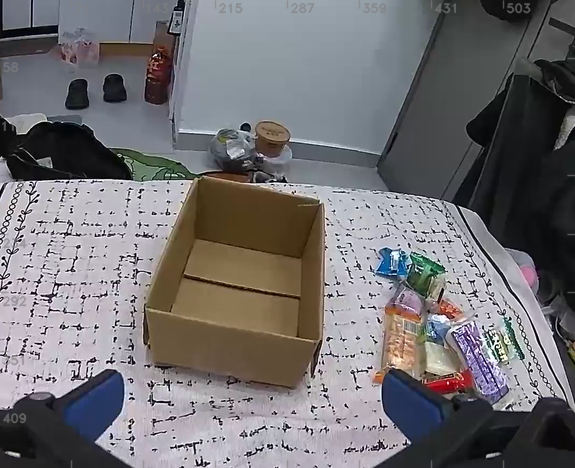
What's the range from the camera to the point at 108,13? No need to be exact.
About 81 inches.
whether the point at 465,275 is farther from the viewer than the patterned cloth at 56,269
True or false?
True.
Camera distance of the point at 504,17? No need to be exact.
About 40 inches.
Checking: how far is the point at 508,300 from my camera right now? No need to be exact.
About 23 inches.
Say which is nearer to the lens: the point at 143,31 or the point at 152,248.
The point at 152,248.
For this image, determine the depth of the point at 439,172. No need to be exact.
About 57 inches.
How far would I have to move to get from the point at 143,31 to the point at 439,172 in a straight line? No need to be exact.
About 78 inches.
